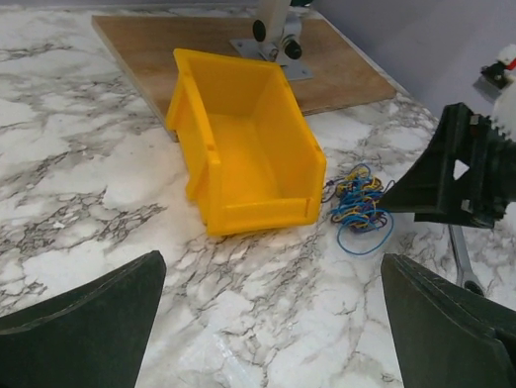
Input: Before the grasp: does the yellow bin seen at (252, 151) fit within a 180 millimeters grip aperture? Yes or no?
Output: Yes.
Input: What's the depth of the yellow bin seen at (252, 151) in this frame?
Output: 453 millimeters.
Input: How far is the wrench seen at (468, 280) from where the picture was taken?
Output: 464 millimeters.
